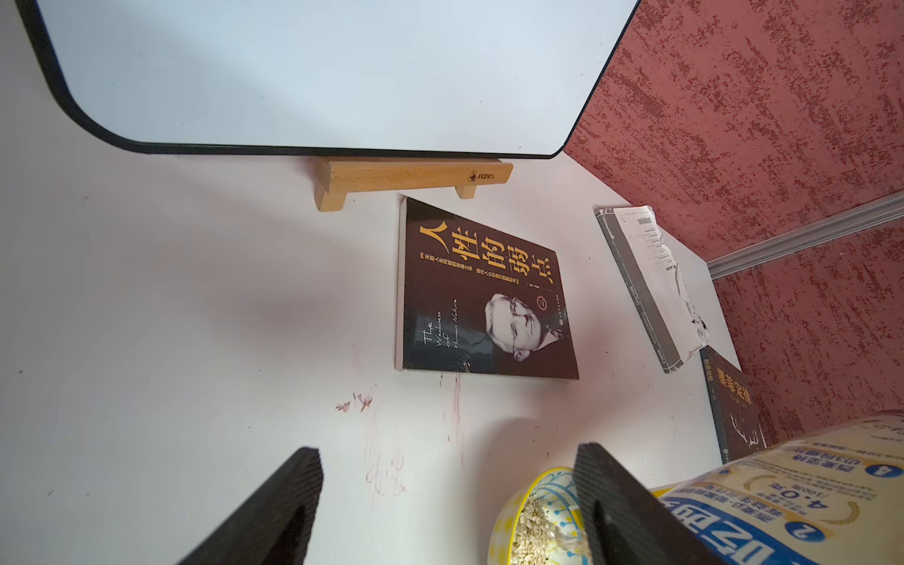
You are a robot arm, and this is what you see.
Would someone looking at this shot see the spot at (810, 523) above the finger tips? No.
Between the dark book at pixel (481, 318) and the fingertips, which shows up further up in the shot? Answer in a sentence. The dark book at pixel (481, 318) is further up in the shot.
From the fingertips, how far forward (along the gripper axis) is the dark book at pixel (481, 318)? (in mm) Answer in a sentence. Depth-wise, along the approach, the dark book at pixel (481, 318) lies in front of the fingers by 184 mm.
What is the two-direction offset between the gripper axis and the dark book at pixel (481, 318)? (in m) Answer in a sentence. The sideways and vertical offset from the gripper's axis to the dark book at pixel (481, 318) is 0.030 m right and 0.075 m down.
